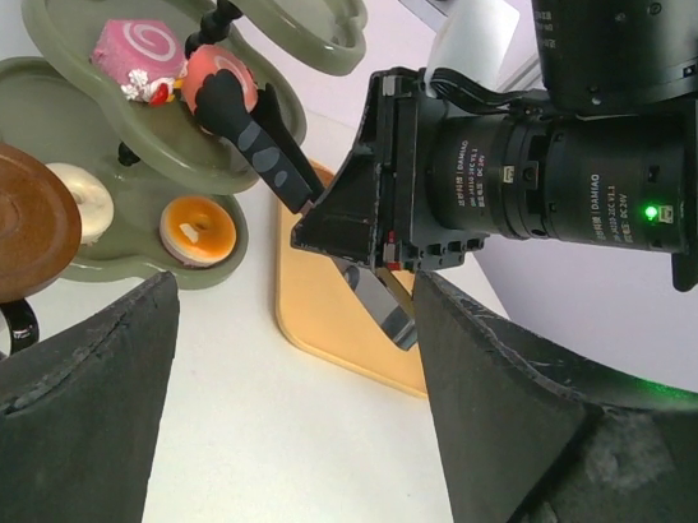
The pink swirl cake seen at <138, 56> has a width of 6.1 cm.
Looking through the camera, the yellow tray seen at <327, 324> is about 56.6 cm away.
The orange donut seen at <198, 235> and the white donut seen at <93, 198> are 9.4 cm apart.
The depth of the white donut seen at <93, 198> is 44.2 cm.
